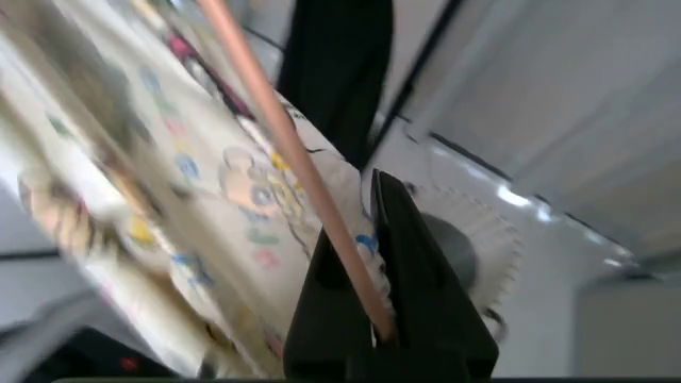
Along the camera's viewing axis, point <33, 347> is 697 millimeters out.
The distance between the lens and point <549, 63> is 1074 millimeters.
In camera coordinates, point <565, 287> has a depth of 1369 millimeters.
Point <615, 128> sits 1117 millimeters from the camera.
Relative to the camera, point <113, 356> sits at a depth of 728 millimeters.
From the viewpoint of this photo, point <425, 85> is 1319 millimeters away.
